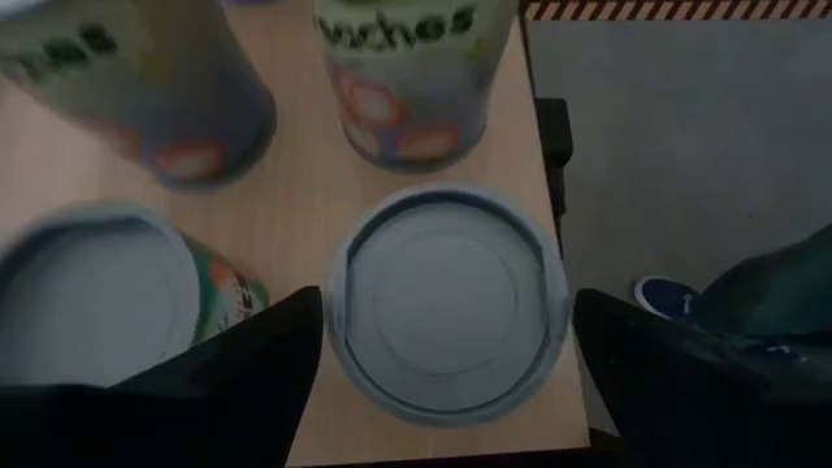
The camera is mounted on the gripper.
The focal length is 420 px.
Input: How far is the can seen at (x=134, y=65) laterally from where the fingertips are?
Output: The lateral shift required before the jaws line up with the can seen at (x=134, y=65) is 8.9cm left.
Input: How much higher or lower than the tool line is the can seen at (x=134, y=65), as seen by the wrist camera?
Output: In the gripper frame, the can seen at (x=134, y=65)'s up/down displacement from the approach line is 6.1cm up.
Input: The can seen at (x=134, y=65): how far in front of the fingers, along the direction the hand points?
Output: The fingertips would come level with the can seen at (x=134, y=65) after a forward move of 2.8cm.
